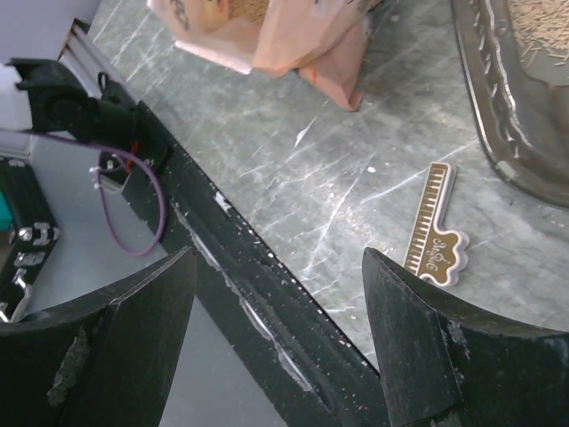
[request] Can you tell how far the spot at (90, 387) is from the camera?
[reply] 71 mm.
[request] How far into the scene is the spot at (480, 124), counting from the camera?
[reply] 224 mm.
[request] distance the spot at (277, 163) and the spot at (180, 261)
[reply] 270 mm.
